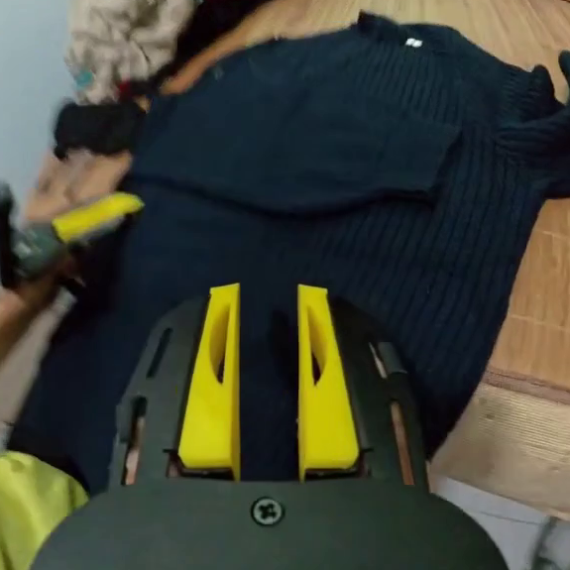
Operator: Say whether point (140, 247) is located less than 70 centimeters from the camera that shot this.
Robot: Yes.
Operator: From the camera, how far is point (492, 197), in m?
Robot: 0.217 meters.
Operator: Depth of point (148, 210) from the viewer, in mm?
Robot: 441 millimeters.
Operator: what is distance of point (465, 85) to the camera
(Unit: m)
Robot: 0.261 meters.
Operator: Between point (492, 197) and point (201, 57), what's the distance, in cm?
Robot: 83.6 centimeters.
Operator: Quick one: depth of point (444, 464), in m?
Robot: 0.188 meters.
